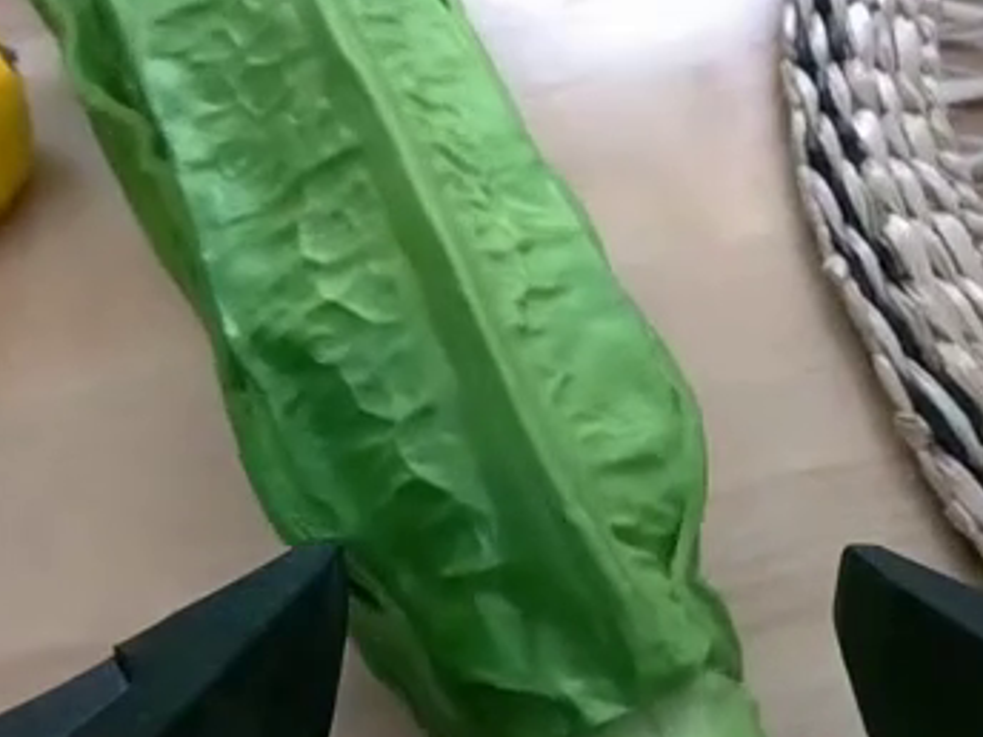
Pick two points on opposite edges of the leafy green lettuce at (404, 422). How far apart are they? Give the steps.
Actual size ~ 5.4 cm
Edges: (259, 496), (634, 307)
Apparent size = sqrt((634 - 259)**2 + (496 - 307)**2) = 420 px
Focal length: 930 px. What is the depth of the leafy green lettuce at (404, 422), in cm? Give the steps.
Distance = focal length * actual size / apparent size = 930 * 5.4 / 420 = 12.0 cm
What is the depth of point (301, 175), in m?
0.12
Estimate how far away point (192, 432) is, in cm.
16.5
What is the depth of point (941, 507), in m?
0.15
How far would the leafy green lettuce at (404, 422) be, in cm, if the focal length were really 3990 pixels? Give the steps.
Distance = focal length * actual size / apparent size = 3990 * 5.4 / 420 = 51.3 cm
